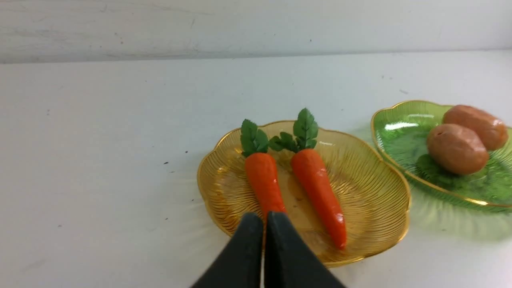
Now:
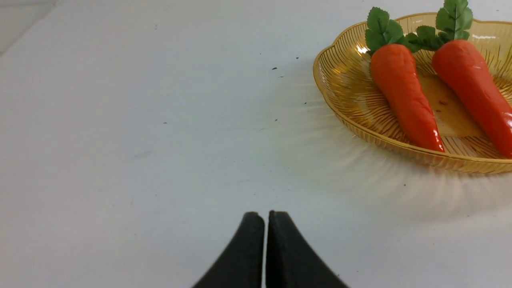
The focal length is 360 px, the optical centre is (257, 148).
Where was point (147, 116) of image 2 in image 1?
[39, 219]
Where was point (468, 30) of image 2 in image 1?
[315, 138]
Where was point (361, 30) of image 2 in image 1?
[237, 135]
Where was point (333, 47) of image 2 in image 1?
[215, 152]
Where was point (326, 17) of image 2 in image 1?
[212, 106]
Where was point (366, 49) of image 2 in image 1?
[241, 150]
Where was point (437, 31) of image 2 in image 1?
[294, 137]
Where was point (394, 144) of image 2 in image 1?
hidden
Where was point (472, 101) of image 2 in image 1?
[315, 203]
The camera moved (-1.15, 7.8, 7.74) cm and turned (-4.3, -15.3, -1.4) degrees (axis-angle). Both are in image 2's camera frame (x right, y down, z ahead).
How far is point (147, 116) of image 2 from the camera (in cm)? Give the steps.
In image 1: (39, 219)
Lens distortion: small
With the camera's turn undone = (39, 219) rotated by (4.3, 15.3, 1.4) degrees = (155, 181)
Parallax in y = 181 - 116 = 65 px
Pixels from centre = 181 - 148 = 33 px
Depth = (focal length × move down - pixels from centre × move ahead) / parallax = (360 × 7.8 - 33 × 7.74) / 65 = (2808 - 255.42) / 65 = 2552.58 / 65 = 39.3 cm
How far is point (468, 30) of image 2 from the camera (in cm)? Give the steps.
In image 1: (315, 138)
Lens distortion: small
With the camera's turn undone = (315, 138) rotated by (4.3, 15.3, 1.4) degrees = (422, 111)
Parallax in y = 111 - 30 = 81 px
Pixels from centre = 111 - 148 = -37 px
Depth = (focal length × move down - pixels from centre × move ahead) / parallax = (360 × 7.8 - (-37) × 7.74) / 81 = (2808 - (-286.38)) / 81 = 3094.38 / 81 = 38.2 cm
